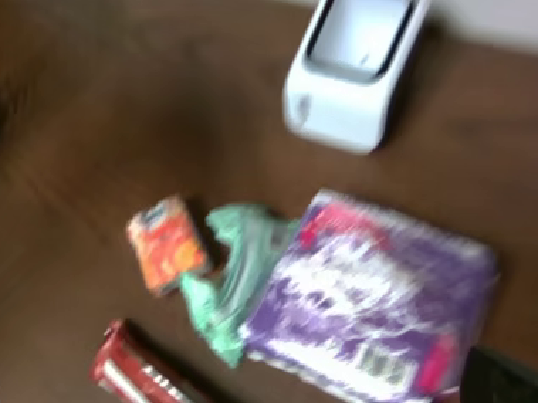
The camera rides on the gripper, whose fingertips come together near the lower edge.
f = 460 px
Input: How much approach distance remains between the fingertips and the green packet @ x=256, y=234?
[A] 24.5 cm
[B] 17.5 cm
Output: A
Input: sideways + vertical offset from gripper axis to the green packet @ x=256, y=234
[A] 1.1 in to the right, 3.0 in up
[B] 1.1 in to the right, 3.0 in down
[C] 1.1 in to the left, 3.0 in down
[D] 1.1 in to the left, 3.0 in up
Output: B
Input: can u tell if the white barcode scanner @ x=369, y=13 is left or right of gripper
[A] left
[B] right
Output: B
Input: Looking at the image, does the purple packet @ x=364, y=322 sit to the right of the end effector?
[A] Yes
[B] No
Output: A
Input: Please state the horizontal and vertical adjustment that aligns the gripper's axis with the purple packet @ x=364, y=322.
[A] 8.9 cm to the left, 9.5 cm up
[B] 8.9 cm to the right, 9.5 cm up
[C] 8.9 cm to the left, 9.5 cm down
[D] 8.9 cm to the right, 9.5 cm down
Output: D
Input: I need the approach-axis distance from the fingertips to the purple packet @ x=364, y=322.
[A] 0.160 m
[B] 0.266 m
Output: A
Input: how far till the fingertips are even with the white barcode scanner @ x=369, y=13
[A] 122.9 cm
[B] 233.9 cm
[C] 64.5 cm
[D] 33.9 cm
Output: D
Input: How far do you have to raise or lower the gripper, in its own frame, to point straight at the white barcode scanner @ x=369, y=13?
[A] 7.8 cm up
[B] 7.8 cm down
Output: A
